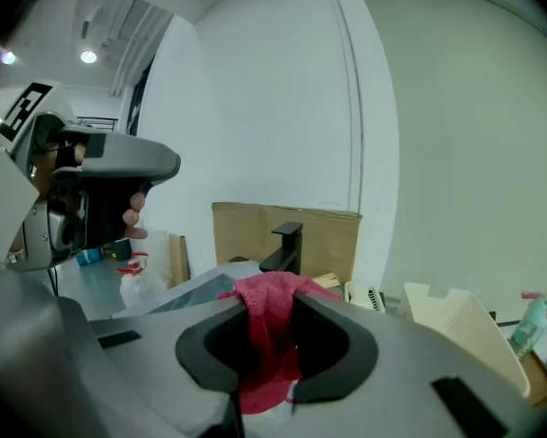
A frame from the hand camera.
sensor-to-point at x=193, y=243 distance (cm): 84.6
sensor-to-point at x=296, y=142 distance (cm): 44.1
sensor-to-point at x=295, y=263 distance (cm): 37.0
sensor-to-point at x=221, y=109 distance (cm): 58.6
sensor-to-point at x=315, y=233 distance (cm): 41.8
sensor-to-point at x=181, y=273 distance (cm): 90.1
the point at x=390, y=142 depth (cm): 28.3
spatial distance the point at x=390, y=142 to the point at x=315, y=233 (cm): 32.2
